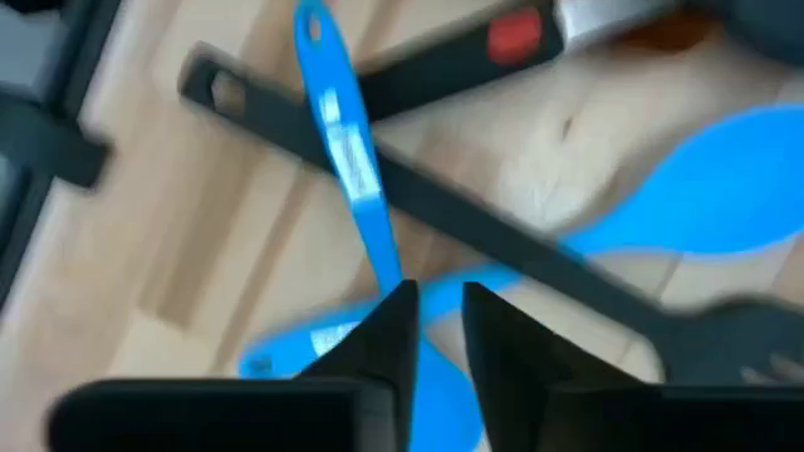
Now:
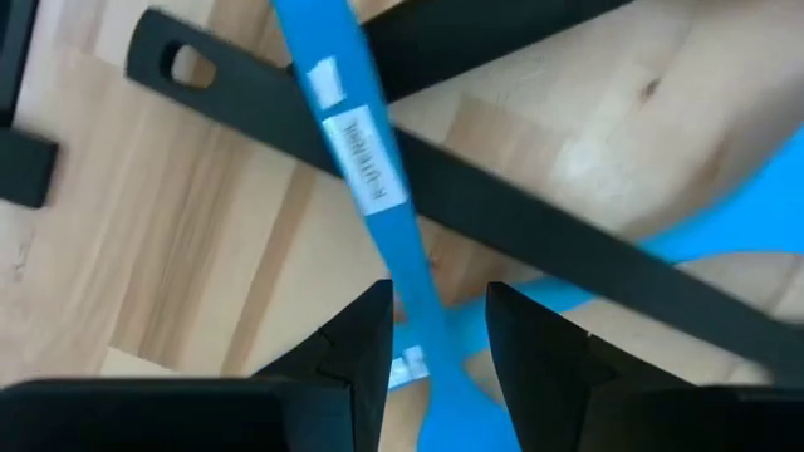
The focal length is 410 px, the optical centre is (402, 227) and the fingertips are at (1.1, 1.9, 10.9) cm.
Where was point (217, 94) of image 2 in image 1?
[245, 110]
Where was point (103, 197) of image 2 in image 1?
[143, 188]
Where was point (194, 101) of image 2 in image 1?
[227, 114]
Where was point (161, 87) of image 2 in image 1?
[204, 101]
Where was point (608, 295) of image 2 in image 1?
[532, 275]
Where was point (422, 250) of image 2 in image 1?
[393, 235]
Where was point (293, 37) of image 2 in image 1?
[309, 76]
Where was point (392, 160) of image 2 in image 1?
[372, 165]
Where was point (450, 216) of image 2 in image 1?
[415, 208]
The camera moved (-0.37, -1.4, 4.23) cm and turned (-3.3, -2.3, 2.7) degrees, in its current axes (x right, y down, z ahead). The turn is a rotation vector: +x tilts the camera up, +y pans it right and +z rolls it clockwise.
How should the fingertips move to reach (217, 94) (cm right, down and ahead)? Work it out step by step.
Match in image 1: (245, 110)
Lens distortion: small
Without the rotation = (245, 110) rotated by (3.3, 2.3, -2.7) degrees = (255, 93)
Parallax in x = 255 − 217 = 38 px
Pixels from centre = 255 − 402 = -147 px
Depth = (focal length × move right − pixels from centre × move ahead) ÷ parallax = (410 × (-0.37) − (-147) × 4.23) ÷ 38 = (-151.7 − (-621.81)) ÷ 38 = 470.11 ÷ 38 = 12.4 cm
Right of the camera = (x − centre x) × depth ÷ focal length = (217 − 402) × 12.4 ÷ 410 = -5.6 cm
Down from the camera = (y − centre y) × depth ÷ focal length = (94 − 227) × 12.4 ÷ 410 = -4.0 cm
From the fingertips = (right, down, depth) − fingertips = (-5.6, -4.0, 12.4) − (1.1, 1.9, 10.9) = (-6.7, -5.9, 1.5) cm
Would the fingertips close on that exact spot? no
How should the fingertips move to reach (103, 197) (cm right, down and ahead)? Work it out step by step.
Match in image 1: (143, 188)
Lens distortion: small
Without the rotation = (143, 188) rotated by (3.3, 2.3, -2.7) degrees = (162, 177)
Parallax in x = 162 − 103 = 59 px
Pixels from centre = 162 − 402 = -240 px
Depth = (focal length × move right − pixels from centre × move ahead) ÷ parallax = (410 × (-0.37) − (-240) × 4.23) ÷ 59 = (-151.7 − (-1015.2)) ÷ 59 = 863.5 ÷ 59 = 14.6 cm
Right of the camera = (x − centre x) × depth ÷ focal length = (103 − 402) × 14.6 ÷ 410 = -10.6 cm
Down from the camera = (y − centre y) × depth ÷ focal length = (197 − 227) × 14.6 ÷ 410 = -1.1 cm
From the fingertips = (right, down, depth) − fingertips = (-10.6, -1.1, 14.6) − (1.1, 1.9, 10.9) = (-11.7, -3.0, 3.7) cm
Would the fingertips close on that exact spot? no
